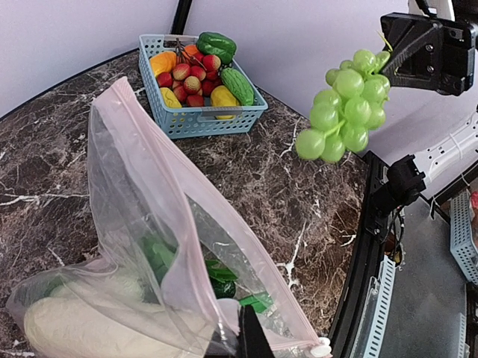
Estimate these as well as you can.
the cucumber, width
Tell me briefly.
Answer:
About 4.2 centimeters, judging by the image.
